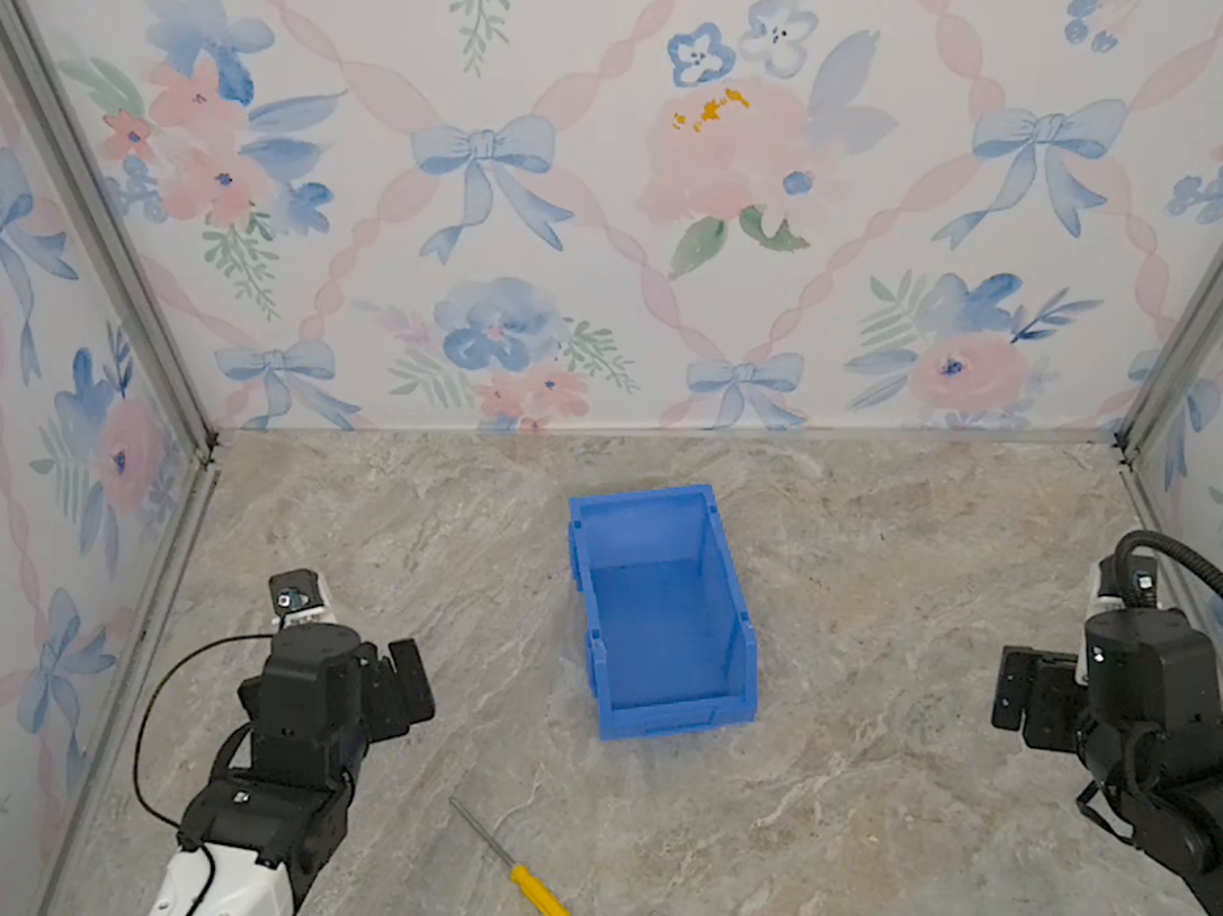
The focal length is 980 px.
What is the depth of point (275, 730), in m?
0.615
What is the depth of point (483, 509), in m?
1.156
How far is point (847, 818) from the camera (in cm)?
92.1
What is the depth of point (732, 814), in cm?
92.4
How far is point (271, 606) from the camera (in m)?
0.714
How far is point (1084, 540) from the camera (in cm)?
112.3
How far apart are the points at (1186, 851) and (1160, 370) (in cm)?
81.8
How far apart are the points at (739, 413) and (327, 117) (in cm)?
58.2
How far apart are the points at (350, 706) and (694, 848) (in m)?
0.396
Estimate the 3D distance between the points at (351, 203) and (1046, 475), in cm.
86.1
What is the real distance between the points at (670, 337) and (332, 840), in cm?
73.4
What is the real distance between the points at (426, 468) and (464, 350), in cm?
15.0
